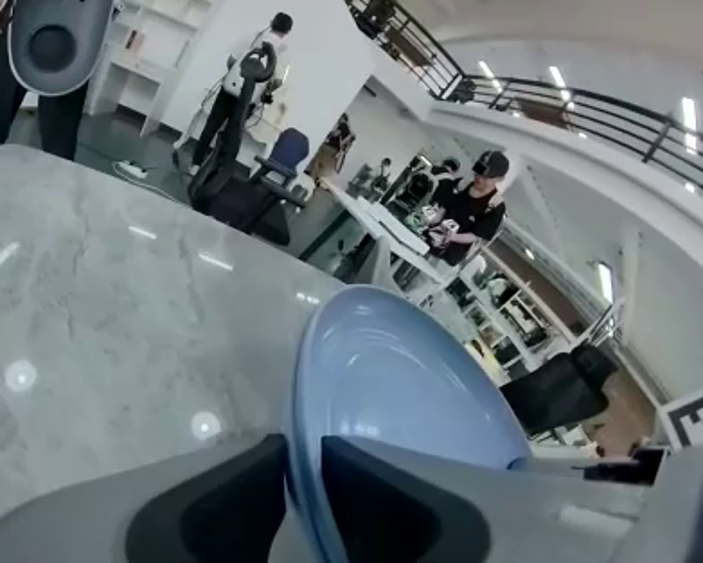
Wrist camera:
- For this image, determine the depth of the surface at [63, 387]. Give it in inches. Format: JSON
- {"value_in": 4.5}
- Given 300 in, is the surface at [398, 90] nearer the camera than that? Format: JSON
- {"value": true}
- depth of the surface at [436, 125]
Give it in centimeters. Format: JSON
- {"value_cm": 466.4}
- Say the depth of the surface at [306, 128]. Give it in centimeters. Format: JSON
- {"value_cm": 312.0}
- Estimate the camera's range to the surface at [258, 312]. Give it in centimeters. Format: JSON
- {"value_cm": 31.9}
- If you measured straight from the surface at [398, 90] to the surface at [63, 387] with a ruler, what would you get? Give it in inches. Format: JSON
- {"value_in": 224.7}
